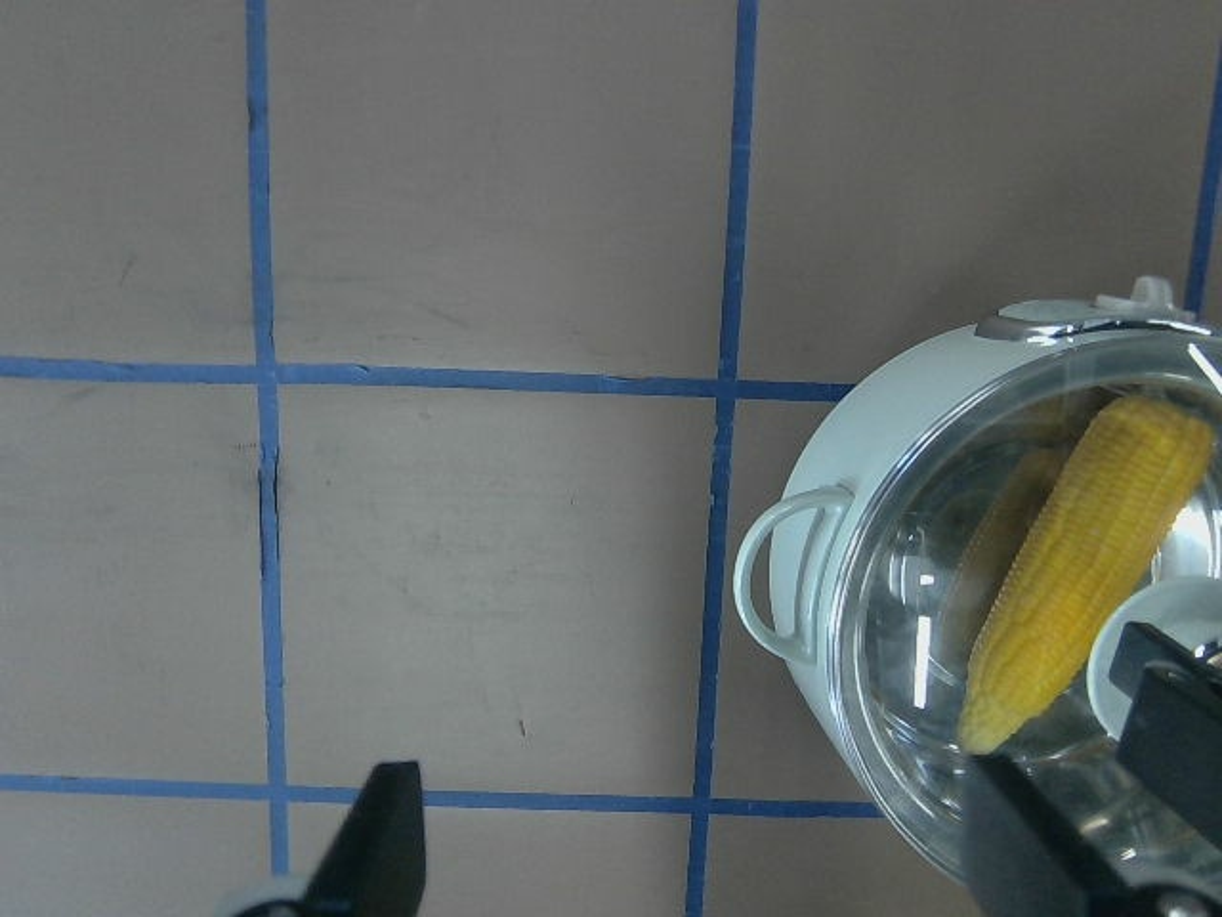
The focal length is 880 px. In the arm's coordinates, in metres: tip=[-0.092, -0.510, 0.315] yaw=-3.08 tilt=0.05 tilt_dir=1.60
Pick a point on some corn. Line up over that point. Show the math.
Corn: pixel (1138, 459)
Spot straight below the gripper: (640, 478)
Error right in the picture ≈ 0.210 m
Error up in the picture ≈ 0.021 m
Picture right, in the arm's axes = (cos(yaw), sin(yaw)) = (cos(-3.08), sin(-3.08)) = (-0.998, -0.062)
Picture up, in the arm's axes = (-sin(yaw), cos(yaw)) = (0.062, -0.998)
Move = error right · picture right + error up · picture up = 0.210 · (-0.998, -0.062) + 0.021 · (0.062, -0.998) = (-0.208, -0.034) m
New position = tip + move = (-0.092, -0.510) + (-0.208, -0.034) = (-0.300, -0.544) m
Distance to move = √((-0.208)² + (-0.034)²) = 0.211 m
Already lined up (within 0.02 m)? 0.211 ≥ 0.02, so no
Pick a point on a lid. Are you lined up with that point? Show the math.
Lid: pixel (944, 530)
Spot straight below the gripper: (640, 478)
Error right in the picture ≈ 0.151 m
Error up in the picture ≈ -0.023 m
Picture right, in the arm's axes = (cos(yaw), sin(yaw)) = (cos(-3.08), sin(-3.08)) = (-0.998, -0.062)
Picture up, in the arm's axes = (-sin(yaw), cos(yaw)) = (0.062, -0.998)
Move = error right · picture right + error up · picture up = 0.151 · (-0.998, -0.062) + (-0.023) · (0.062, -0.998) = (-0.152, 0.014) m
New position = tip + move = (-0.092, -0.510) + (-0.152, 0.014) = (-0.244, -0.496) m
Distance to move = √((-0.152)² + 0.014²) = 0.153 m
Lined up (within 0.02 m)? 0.153 ≥ 0.02, so no
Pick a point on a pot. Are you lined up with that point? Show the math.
Pot: pixel (898, 478)
Spot straight below the gripper: (640, 478)
Error right in the picture ≈ 0.094 m
Error up in the picture ≈ 0.023 m
Picture right, in the arm's axes = (cos(yaw), sin(yaw)) = (cos(-3.08), sin(-3.08)) = (-0.998, -0.062)
Picture up, in the arm's axes = (-sin(yaw), cos(yaw)) = (0.062, -0.998)
Move = error right · picture right + error up · picture up = 0.094 · (-0.998, -0.062) + 0.023 · (0.062, -0.998) = (-0.092, -0.029) m
New position = tip + move = (-0.092, -0.510) + (-0.092, -0.029) = (-0.184, -0.539) m
Distance to move = √((-0.092)² + (-0.029)²) = 0.096 m
Lined up (within 0.02 m)? 0.096 ≥ 0.02, so no
